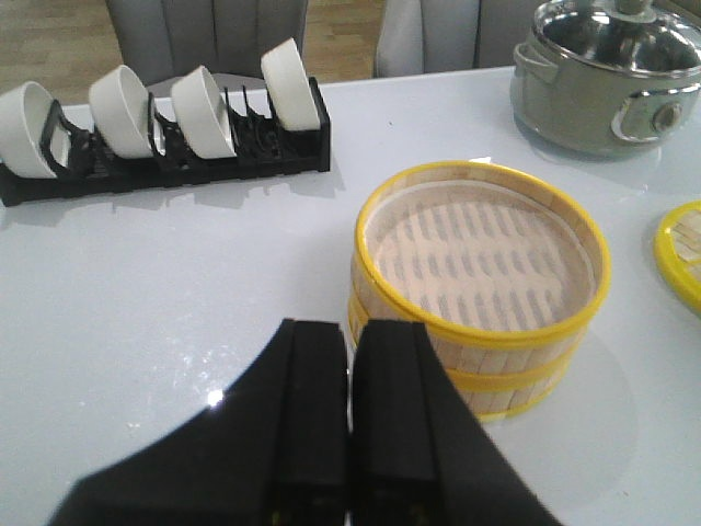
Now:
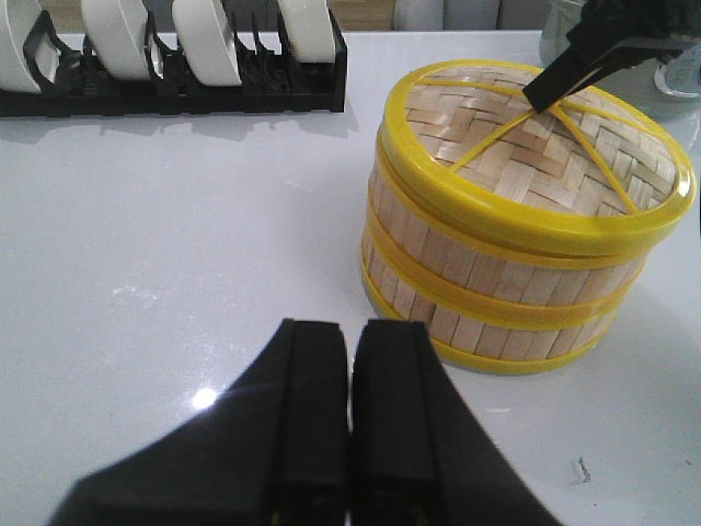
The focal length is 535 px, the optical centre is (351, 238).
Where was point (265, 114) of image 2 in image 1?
[259, 179]
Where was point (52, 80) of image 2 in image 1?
[64, 164]
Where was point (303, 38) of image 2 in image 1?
[289, 113]
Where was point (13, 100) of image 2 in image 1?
[32, 185]
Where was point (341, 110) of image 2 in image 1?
[327, 169]
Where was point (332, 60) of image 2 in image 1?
[317, 128]
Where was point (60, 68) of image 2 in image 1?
[72, 150]
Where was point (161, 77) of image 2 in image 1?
[163, 153]
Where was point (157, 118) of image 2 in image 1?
[162, 191]
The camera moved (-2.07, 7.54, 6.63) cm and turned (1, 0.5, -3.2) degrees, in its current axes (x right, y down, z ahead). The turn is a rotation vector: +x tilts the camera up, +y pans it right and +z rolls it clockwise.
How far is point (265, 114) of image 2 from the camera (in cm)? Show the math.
Match in image 1: (259, 179)
Lens distortion: small
With the camera's turn undone = (259, 179) rotated by (-1, -0.5, 3.2) degrees = (258, 183)
Parallax in y = 183 − 114 = 69 px
Pixels from centre = 183 − 238 = -55 px
Depth = (focal length × move down − pixels from centre × move ahead) / parallax = (535 × 7.54 − (-55) × 6.63) / 69 = (4033.9 − (-364.65)) / 69 = 4398.55 / 69 = 63.7 cm
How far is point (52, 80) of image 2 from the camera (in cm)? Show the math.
Match in image 1: (64, 164)
Lens distortion: small
With the camera's turn undone = (64, 164) rotated by (-1, -0.5, 3.2) degrees = (63, 157)
Parallax in y = 157 − 80 = 77 px
Pixels from centre = 157 − 238 = -81 px
Depth = (focal length × move down − pixels from centre × move ahead) / parallax = (535 × 7.54 − (-81) × 6.63) / 77 = (4033.9 − (-537.03)) / 77 = 4570.93 / 77 = 59.4 cm
